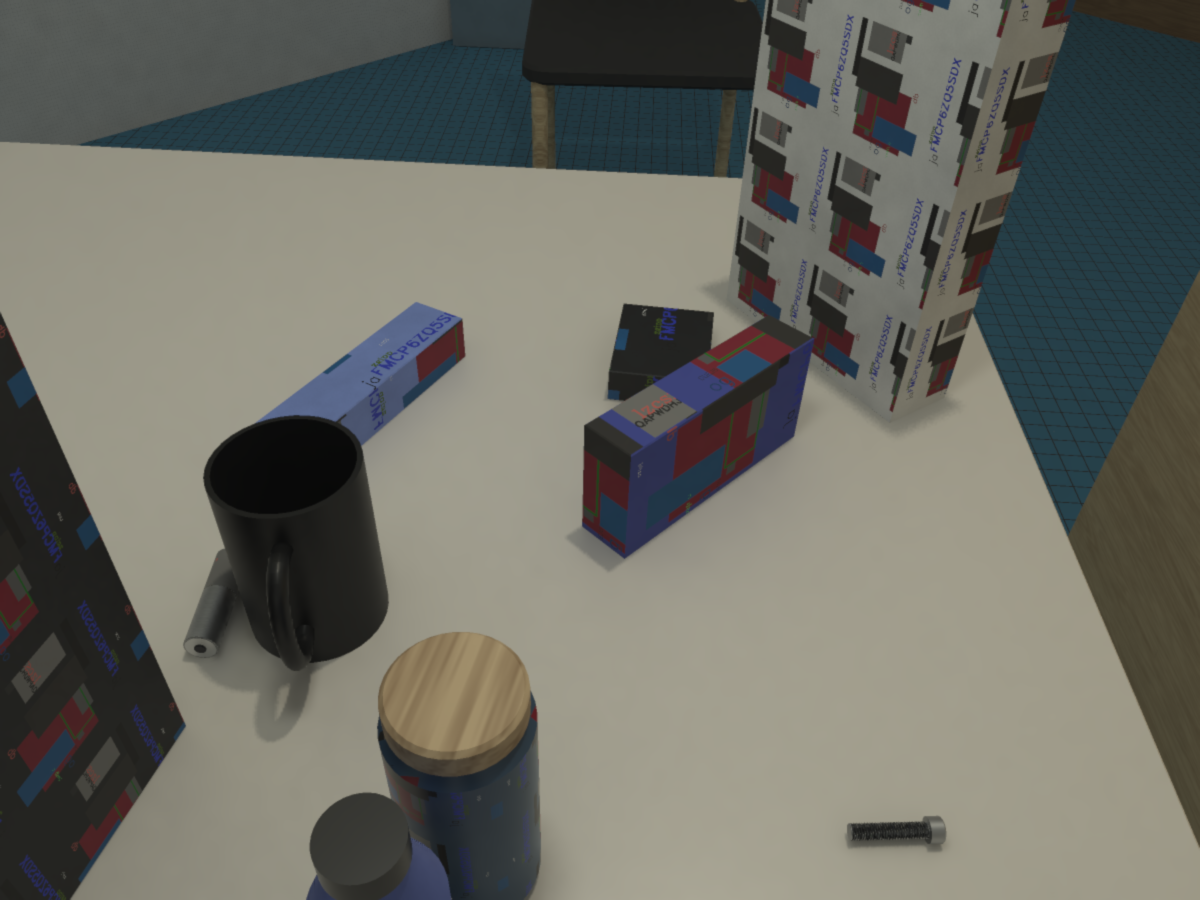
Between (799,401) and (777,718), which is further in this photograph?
(799,401)

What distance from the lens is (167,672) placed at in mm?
521

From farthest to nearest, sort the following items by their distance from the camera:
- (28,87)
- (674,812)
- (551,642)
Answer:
(28,87) → (551,642) → (674,812)

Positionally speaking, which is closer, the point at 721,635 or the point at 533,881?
the point at 533,881

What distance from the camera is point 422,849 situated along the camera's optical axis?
1.086ft

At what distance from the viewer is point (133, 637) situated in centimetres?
43.9

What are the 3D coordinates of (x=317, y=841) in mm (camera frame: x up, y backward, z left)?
(-121, -300, 87)

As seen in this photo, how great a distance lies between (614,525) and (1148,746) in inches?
12.04

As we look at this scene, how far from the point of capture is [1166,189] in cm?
237.0

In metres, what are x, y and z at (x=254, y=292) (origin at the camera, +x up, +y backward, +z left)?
(0.130, -0.804, 0.286)

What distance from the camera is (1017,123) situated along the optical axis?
573mm

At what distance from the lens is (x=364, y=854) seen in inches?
11.69

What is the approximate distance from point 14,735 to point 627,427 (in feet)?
1.065

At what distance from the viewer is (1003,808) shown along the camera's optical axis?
47.5cm

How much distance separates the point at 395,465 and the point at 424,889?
1.200ft

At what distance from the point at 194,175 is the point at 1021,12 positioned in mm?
767

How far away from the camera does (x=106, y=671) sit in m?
0.424
